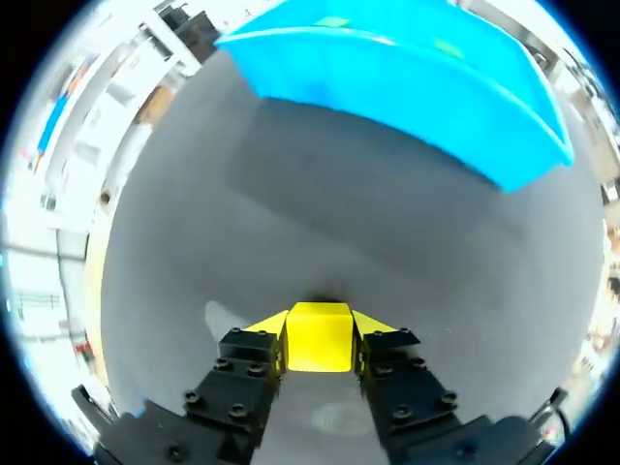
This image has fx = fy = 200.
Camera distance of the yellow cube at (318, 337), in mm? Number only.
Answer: 89
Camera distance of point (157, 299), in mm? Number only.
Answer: 143
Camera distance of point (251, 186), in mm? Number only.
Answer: 139
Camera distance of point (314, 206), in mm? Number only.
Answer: 129
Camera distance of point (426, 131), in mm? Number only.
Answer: 106
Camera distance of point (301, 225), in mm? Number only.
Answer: 129
